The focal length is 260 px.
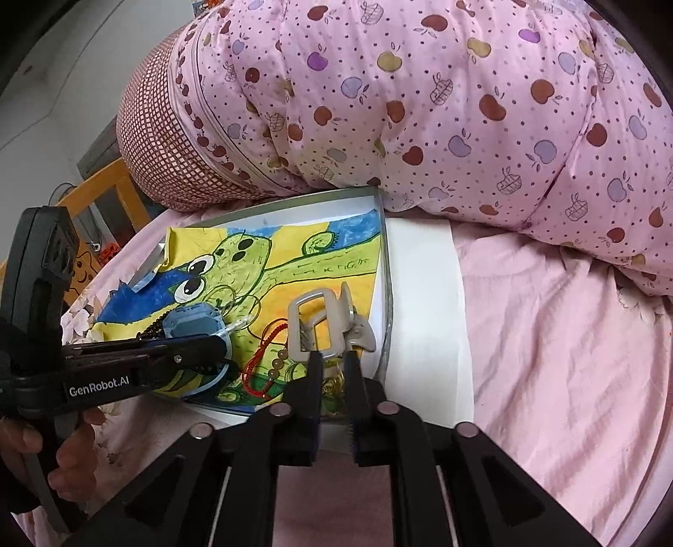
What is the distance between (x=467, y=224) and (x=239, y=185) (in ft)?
1.002

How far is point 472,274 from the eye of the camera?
207 millimetres

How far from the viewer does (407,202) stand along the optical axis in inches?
9.82

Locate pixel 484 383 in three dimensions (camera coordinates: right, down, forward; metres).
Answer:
(0.102, 0.060, 0.144)

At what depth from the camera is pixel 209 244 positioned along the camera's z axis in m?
0.344

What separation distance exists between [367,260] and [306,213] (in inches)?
4.62

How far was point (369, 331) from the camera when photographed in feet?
0.616

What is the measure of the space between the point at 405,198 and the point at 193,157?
0.283m

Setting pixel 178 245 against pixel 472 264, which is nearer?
pixel 472 264

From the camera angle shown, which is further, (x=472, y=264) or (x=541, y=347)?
(x=472, y=264)

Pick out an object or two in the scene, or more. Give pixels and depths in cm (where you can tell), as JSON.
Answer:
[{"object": "tray", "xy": [389, 295], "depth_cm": 18.1}, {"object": "apple-print quilt", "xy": [421, 105], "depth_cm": 14.9}, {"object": "pink bed sheet", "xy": [567, 336]}]

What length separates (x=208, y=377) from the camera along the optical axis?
0.562 ft

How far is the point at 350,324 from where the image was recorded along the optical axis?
6.33 inches

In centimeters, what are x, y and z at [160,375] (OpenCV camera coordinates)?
(-9.0, 4.4, 10.9)

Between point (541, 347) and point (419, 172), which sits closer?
point (541, 347)

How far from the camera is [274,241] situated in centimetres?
30.6

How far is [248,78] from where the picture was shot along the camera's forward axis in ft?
0.607

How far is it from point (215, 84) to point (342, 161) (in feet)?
0.556
